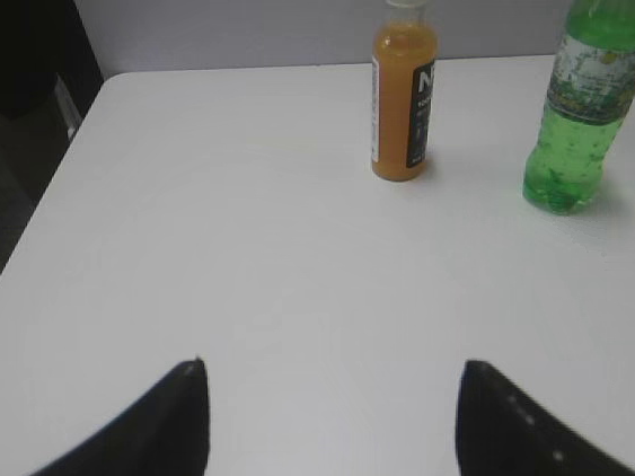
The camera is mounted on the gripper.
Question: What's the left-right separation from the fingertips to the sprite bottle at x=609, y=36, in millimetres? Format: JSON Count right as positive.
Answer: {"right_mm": 174}

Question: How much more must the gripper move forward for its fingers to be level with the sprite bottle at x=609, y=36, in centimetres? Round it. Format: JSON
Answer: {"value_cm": 27}

